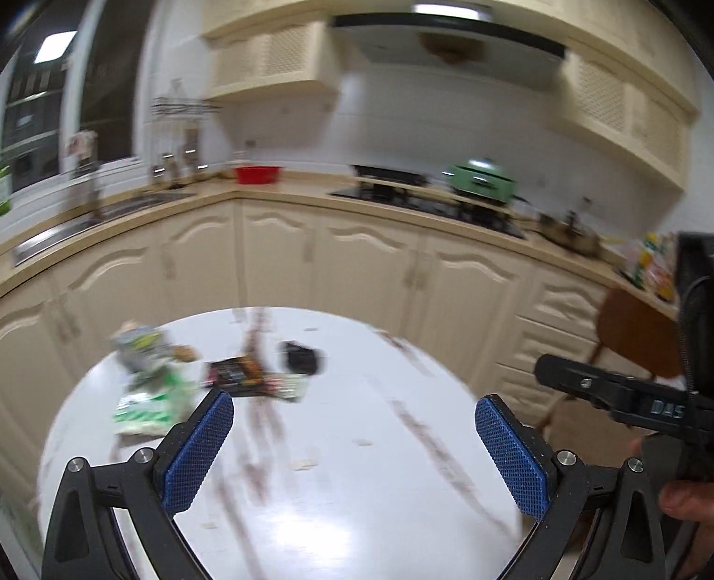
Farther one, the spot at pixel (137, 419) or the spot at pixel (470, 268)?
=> spot at pixel (470, 268)
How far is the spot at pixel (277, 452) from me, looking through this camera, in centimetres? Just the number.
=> 25.7
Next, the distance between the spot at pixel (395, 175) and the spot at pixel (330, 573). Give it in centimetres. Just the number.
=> 118.5
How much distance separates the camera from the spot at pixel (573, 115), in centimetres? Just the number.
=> 90.8
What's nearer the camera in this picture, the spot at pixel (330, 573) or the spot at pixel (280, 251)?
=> spot at pixel (330, 573)
